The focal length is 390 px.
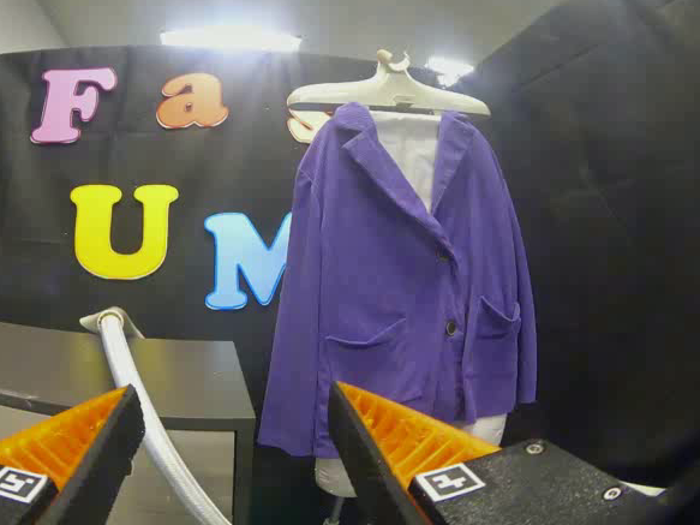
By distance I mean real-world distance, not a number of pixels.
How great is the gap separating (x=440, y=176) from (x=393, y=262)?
177 millimetres

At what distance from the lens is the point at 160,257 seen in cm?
96.6

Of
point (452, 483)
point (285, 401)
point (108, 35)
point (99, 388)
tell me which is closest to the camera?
point (452, 483)

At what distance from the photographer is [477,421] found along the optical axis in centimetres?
55.6

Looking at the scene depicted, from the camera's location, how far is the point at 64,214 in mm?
855

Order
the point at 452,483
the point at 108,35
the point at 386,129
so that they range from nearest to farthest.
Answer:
the point at 452,483 → the point at 386,129 → the point at 108,35

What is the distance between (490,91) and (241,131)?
88.4 centimetres

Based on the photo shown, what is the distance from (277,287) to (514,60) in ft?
3.71

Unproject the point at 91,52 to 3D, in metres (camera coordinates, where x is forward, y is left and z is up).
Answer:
(0.917, 0.810, 0.808)

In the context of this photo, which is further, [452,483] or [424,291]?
[424,291]

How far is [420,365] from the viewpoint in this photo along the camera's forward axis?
21.53 inches

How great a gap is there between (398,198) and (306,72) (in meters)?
0.97

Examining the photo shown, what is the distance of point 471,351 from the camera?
1.829 feet

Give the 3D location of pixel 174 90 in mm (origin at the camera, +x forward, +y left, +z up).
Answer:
(1041, 527, 626)

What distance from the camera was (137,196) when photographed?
3.134 ft

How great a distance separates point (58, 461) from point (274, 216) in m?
1.07

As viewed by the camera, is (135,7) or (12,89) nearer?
(12,89)

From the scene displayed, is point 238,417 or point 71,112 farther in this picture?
point 71,112

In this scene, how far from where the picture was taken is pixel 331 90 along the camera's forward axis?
2.018 ft

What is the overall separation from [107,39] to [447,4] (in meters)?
2.69

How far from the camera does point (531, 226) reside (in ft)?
3.52

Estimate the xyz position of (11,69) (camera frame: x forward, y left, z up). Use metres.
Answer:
(0.768, 1.053, 0.724)

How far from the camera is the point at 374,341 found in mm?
524
